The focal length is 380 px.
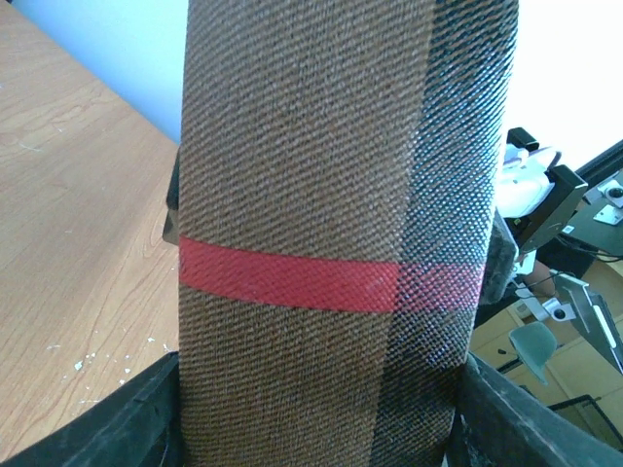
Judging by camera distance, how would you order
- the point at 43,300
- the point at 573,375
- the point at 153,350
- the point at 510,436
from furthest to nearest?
the point at 573,375 > the point at 153,350 > the point at 43,300 > the point at 510,436

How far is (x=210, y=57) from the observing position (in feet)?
0.221

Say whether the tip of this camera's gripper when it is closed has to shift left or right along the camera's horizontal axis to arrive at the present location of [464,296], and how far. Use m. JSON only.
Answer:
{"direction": "right", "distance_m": 0.029}

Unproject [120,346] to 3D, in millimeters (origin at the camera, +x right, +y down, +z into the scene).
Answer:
(-181, 108, 364)

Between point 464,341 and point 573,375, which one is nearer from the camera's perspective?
point 464,341

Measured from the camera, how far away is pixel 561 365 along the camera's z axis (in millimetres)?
2997

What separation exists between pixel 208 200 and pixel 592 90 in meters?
0.801

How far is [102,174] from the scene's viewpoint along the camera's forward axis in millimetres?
503

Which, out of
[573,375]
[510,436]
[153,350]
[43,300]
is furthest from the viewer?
[573,375]

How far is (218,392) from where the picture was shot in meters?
0.076

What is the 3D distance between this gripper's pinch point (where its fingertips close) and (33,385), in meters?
0.297

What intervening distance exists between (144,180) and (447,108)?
0.574 m

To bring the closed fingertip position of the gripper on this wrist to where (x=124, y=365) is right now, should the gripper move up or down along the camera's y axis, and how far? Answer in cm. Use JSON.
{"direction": "down", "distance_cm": 8.8}

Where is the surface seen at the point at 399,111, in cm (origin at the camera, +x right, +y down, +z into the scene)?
(1.5, -2.1, 6.4)

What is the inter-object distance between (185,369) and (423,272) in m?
0.051

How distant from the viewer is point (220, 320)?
2.87 inches

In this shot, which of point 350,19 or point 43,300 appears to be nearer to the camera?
point 350,19

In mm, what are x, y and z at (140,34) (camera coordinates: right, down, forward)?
(-297, -355, 668)

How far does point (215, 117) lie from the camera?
0.068 meters

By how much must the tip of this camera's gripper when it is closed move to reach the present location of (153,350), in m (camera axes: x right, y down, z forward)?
(-0.160, 0.084, 0.294)

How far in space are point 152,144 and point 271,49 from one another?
65.3cm

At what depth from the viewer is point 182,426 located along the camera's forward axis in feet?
0.267

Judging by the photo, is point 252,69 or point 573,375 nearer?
point 252,69

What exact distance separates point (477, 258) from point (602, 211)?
954mm

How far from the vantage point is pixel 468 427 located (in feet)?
0.257

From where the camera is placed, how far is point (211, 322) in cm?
7.4

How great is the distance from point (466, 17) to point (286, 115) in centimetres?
3.4
